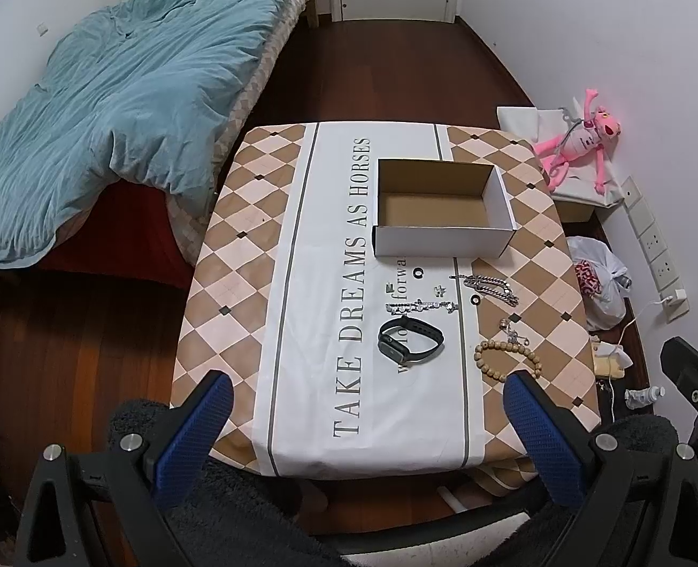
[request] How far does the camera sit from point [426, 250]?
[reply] Looks like 42.0cm.
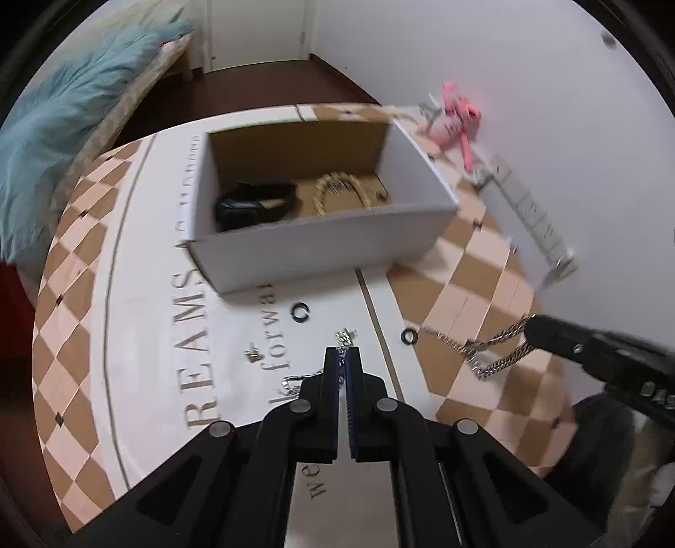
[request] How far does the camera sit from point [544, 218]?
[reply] Looks like 56.9cm.
